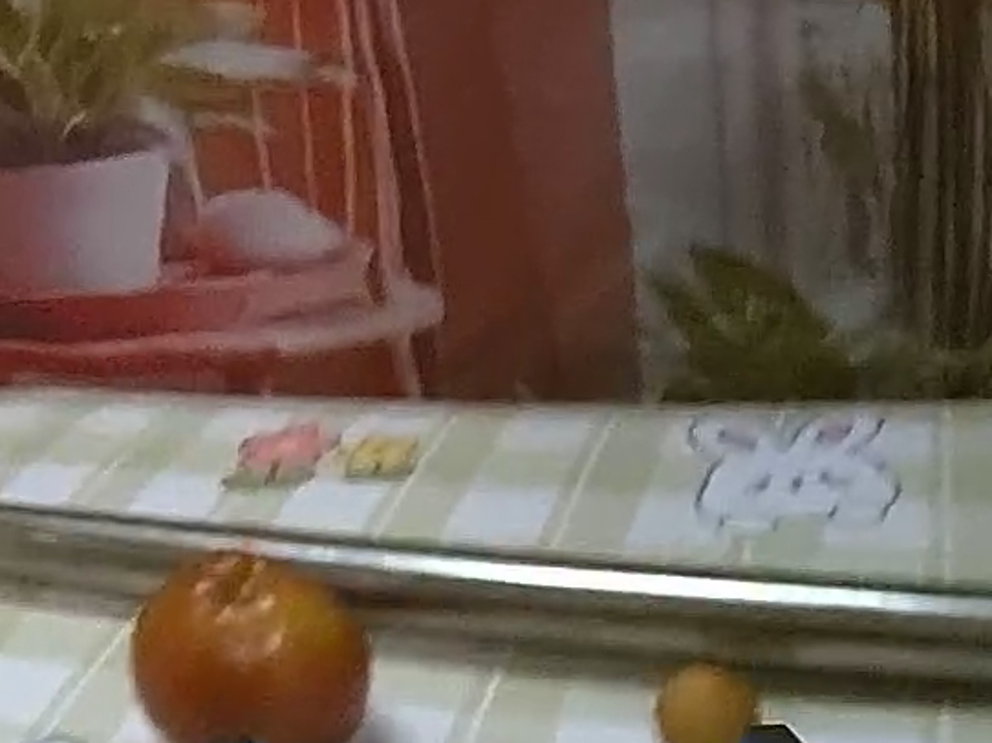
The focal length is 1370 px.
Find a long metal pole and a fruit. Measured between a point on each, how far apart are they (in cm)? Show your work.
Long metal pole: pixel (853, 630), depth: about 36.3 cm
Fruit: pixel (253, 646), depth: about 34.8 cm
Difference across the image: about 16.0 cm
Depth difference = 36.3 - 34.8 = 1.5 cm
Total distance = sqrt(difference across the image^2 + depth difference^2) = sqrt(16.0^2 + 1.5^2) = 16.1 cm
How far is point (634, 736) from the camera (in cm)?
36.8
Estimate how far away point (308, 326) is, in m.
0.78
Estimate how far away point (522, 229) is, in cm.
73.0
